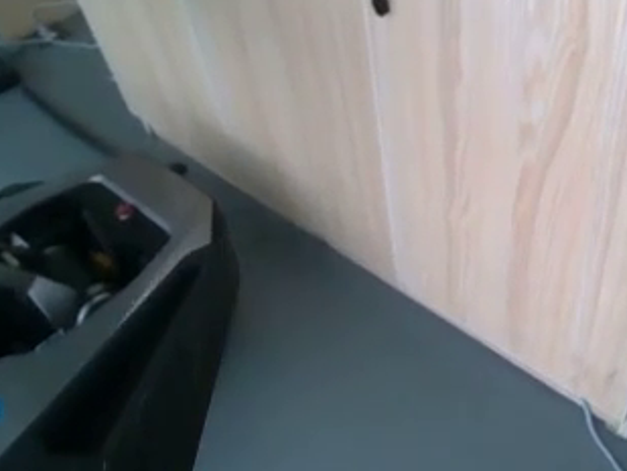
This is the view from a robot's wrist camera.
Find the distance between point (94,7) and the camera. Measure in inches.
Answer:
51.5 in
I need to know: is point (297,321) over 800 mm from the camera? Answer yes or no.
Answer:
Yes
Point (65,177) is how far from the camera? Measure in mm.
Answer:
1205 mm
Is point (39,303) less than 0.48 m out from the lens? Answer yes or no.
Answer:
No
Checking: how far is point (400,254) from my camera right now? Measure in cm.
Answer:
107.2 cm
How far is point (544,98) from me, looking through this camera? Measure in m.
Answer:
0.677 m
